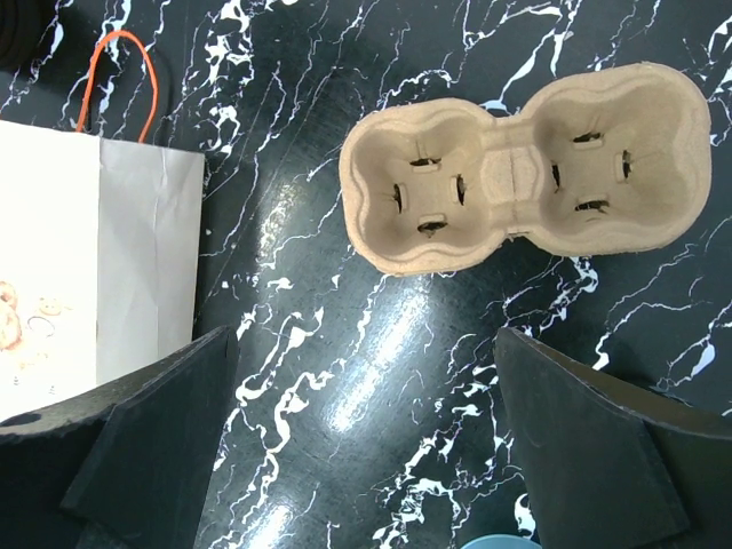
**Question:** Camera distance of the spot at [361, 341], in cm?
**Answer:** I'd say 38.1 cm.

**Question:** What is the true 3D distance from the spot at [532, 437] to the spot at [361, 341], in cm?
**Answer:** They're about 26.9 cm apart.

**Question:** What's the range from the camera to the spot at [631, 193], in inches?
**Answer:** 11.5 in or so.

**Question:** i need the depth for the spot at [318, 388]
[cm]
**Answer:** About 39.4 cm from the camera.

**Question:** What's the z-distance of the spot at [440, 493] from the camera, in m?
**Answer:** I'd estimate 0.384 m.

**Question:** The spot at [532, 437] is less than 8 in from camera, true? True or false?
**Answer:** true

